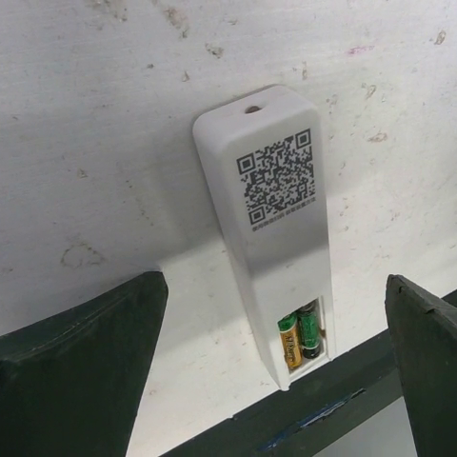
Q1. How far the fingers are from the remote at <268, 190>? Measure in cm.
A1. I estimate 3.7 cm.

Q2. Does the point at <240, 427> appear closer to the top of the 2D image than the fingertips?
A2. No.

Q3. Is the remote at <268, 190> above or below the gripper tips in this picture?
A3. In the picture, the remote at <268, 190> is above the gripper tips.

